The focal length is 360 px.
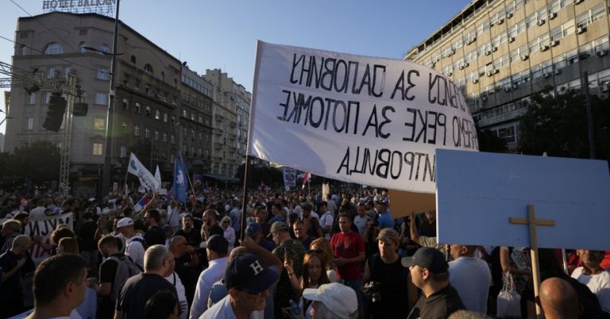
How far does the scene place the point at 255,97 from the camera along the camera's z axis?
3866 mm

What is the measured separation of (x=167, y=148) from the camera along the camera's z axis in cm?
5808

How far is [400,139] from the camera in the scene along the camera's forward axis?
4.03 metres

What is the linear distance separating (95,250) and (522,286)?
8.01 metres

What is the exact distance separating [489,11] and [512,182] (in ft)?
158

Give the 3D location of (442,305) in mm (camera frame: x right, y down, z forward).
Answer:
(1050, 1111, 2781)

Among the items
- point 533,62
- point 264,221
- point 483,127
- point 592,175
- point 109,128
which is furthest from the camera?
point 483,127

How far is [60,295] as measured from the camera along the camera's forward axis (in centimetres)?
230

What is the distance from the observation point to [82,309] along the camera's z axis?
400 cm

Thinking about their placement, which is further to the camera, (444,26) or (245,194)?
(444,26)

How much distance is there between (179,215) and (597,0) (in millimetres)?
36521

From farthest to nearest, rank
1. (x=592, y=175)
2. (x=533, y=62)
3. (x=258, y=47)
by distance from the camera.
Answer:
(x=533, y=62)
(x=258, y=47)
(x=592, y=175)

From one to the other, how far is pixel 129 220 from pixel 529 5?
143ft

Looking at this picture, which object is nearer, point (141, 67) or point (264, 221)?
point (264, 221)

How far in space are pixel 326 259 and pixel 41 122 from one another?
53.7 meters

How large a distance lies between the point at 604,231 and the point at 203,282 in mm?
3491

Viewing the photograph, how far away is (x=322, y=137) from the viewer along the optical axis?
3.91 metres

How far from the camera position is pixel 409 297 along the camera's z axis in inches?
164

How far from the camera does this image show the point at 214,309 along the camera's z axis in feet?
7.89

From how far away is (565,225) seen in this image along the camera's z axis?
2.64m

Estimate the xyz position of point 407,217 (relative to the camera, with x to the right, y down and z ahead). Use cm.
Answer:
(274, 157, 978)

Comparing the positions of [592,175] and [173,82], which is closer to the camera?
[592,175]

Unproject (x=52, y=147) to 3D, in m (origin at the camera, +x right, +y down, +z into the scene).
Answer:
(-27.98, -1.27, 40.19)
